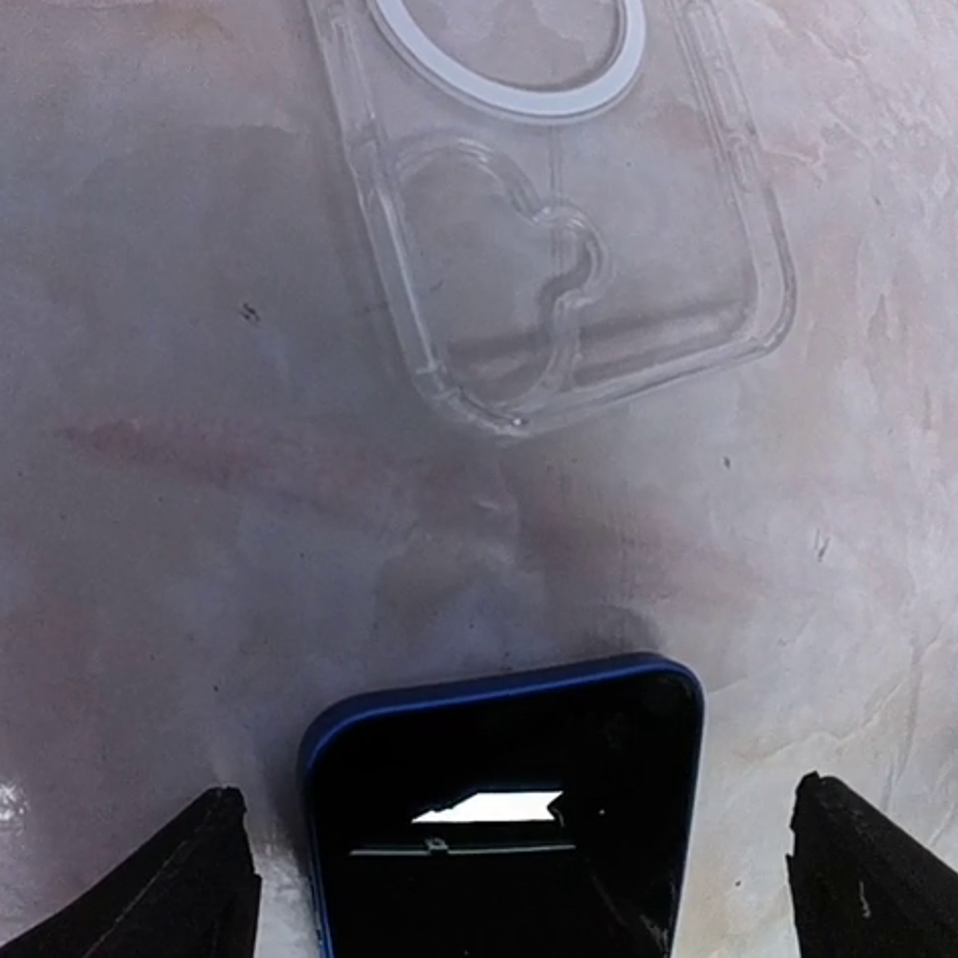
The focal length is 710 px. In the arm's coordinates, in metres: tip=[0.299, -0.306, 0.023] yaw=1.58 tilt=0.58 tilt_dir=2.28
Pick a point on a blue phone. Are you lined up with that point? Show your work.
Blue phone: pixel (502, 816)
Spot straight below the gripper: (476, 782)
Error right in the picture ≈ 0.004 m
Error up in the picture ≈ -0.008 m
Picture right, in the arm's axes = (cos(yaw), sin(yaw)) = (cos(1.58), sin(1.58)) = (-0.009, 1.000)
Picture up, in the arm's axes = (-sin(yaw), cos(yaw)) = (-1.000, -0.009)
Move = error right * picture right + error up * picture up = 0.004 * (-0.009, 1.000) + (-0.008) * (-1.000, -0.009) = (0.008, 0.004) m
Goal = tip + move = (0.299, -0.306) + (0.008, 0.004) = (0.307, -0.302) m
Distance to move = sqrt(0.008^2 + 0.004^2) = 0.009 m
Lined up (within 0.02 m)? 0.009 < 0.02, so yes
